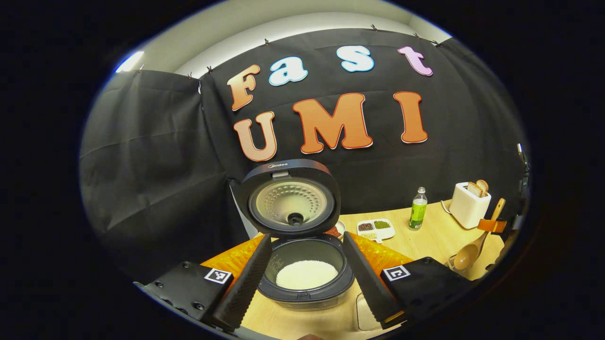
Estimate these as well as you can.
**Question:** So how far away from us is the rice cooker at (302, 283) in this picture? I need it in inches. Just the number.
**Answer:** 11.8

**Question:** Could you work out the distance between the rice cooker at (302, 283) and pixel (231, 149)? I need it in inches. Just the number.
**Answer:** 39.1

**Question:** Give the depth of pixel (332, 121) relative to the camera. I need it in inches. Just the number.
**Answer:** 26.3

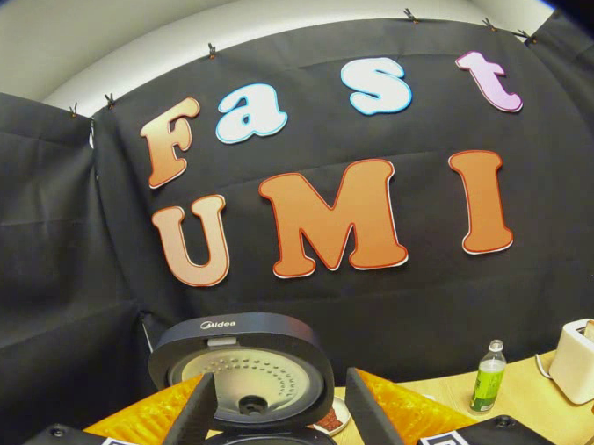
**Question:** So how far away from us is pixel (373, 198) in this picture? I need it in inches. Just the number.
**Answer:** 26.8

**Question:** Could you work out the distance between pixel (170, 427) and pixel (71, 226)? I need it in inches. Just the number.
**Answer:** 41.1

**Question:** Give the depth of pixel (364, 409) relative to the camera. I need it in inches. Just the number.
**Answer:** 3.9

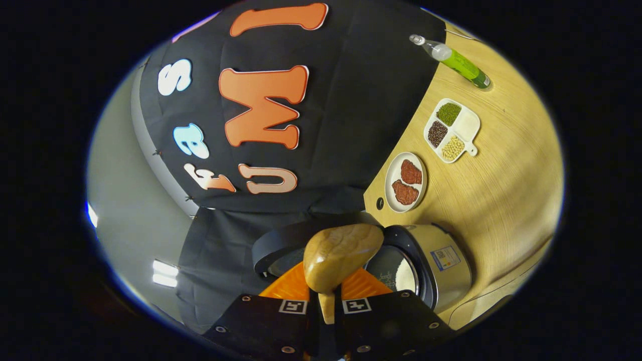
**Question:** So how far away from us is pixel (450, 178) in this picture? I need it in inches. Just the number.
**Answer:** 11.3

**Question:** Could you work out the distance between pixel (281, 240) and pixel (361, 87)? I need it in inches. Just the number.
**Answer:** 18.7

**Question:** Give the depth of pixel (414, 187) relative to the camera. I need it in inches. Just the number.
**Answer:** 16.4

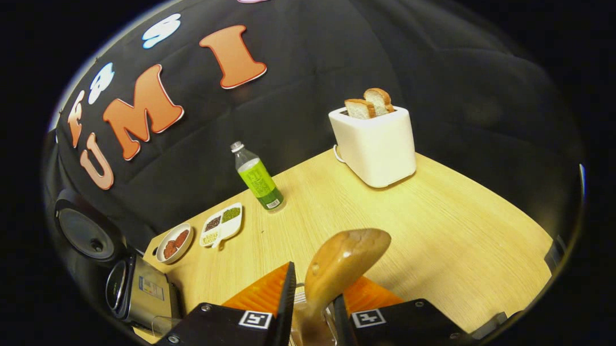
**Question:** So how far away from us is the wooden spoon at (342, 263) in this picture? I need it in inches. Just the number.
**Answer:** 3.0

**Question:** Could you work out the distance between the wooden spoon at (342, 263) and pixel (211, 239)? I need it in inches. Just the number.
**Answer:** 17.1

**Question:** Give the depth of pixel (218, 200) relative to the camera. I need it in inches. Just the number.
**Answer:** 24.8

